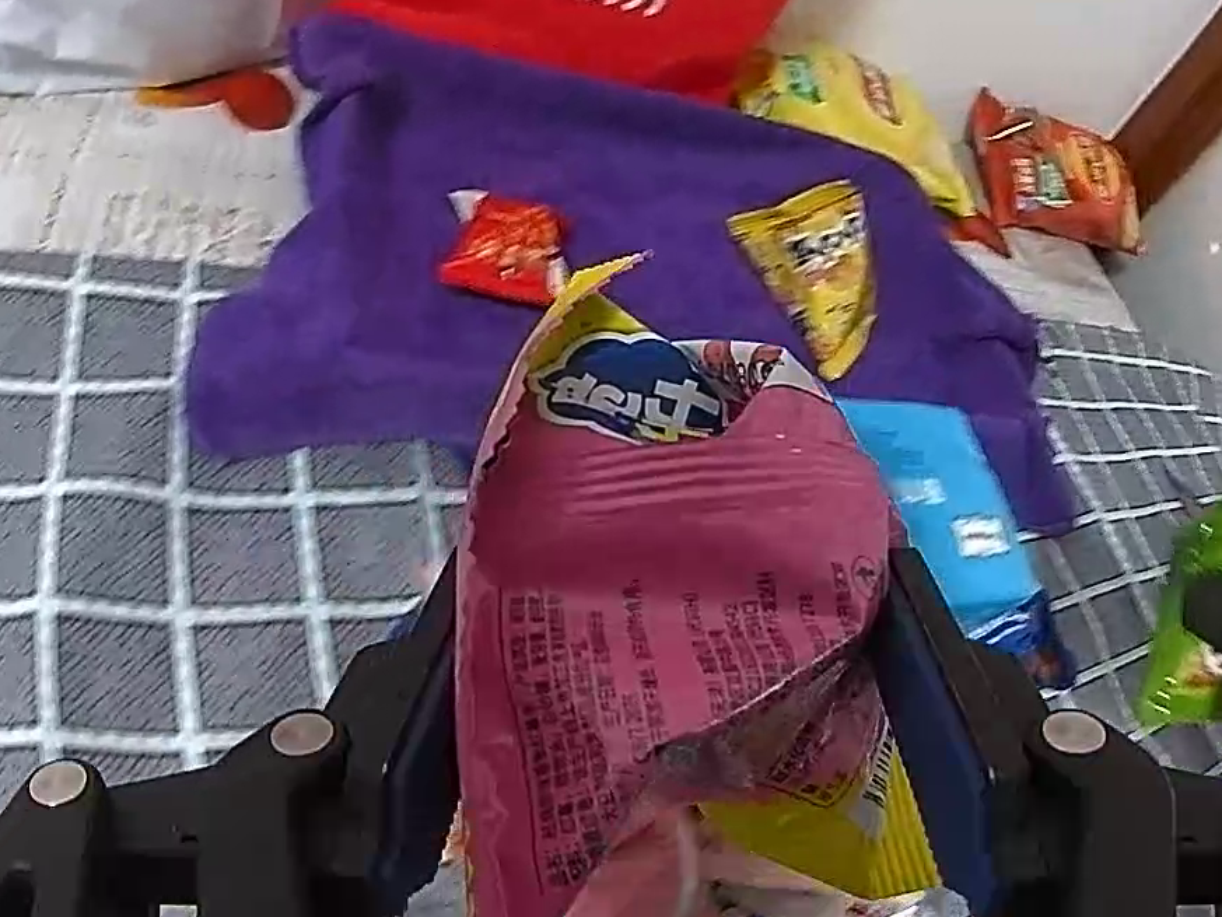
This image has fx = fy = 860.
Prompt: Any idea how wide the small red packet at [508, 244] is? Use m. Reply in plain English.
Response: Side to side, the width of the small red packet at [508, 244] is about 0.04 m.

Prompt: How far away does the crinkled pink foil snack packet at [680, 522] sit from the point where this was shot? Use m. Reply in plain English.
Response: The crinkled pink foil snack packet at [680, 522] has a depth from the camera of 0.10 m.

Prompt: What's the range from the camera to the yellow wrapper at [805, 244]? Use m. Reply in plain English.
Response: In this image, the depth of the yellow wrapper at [805, 244] is roughly 0.40 m.

